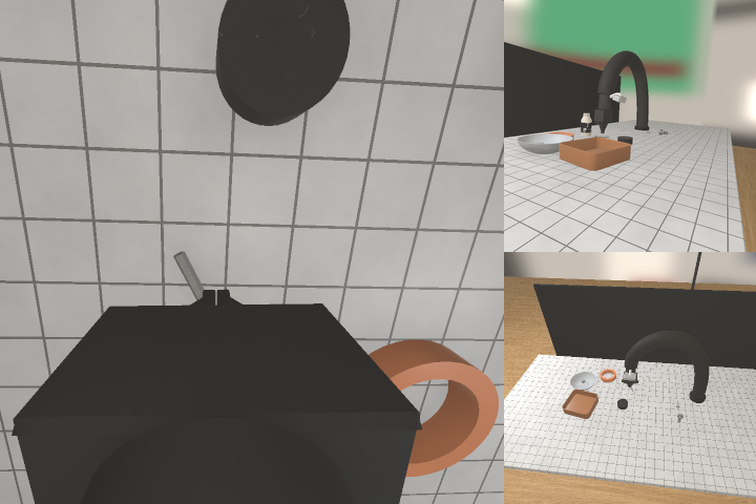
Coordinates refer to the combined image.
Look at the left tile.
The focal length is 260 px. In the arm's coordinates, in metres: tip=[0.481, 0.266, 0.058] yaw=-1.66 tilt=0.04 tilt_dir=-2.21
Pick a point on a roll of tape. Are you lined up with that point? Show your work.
Roll of tape: pixel (456, 410)
Spot straight below the gripper: (214, 282)
Gap right in the image: about 0.183 m
Gap up in the image: about -0.106 m
Image right, in the arm's axes = (cos(yaw), sin(yaw)) = (cos(-1.66), sin(-1.66)) = (-0.089, -0.996)
Image up, in the arm's axes = (-sin(yaw), cos(yaw)) = (0.996, -0.089)
Move = gap right * image right + gap up * image up = 0.183 * (-0.089, -0.996) + (-0.106) * (0.996, -0.089) = (-0.122, -0.173) m
Target = tip + move = (0.481, 0.266) + (-0.122, -0.173) = (0.359, 0.093) m
Distance to move = sqrt((-0.122)^2 + (-0.173)^2) = 0.212 m
Lined up (within 0.02 m)? 0.212 >= 0.02, so no
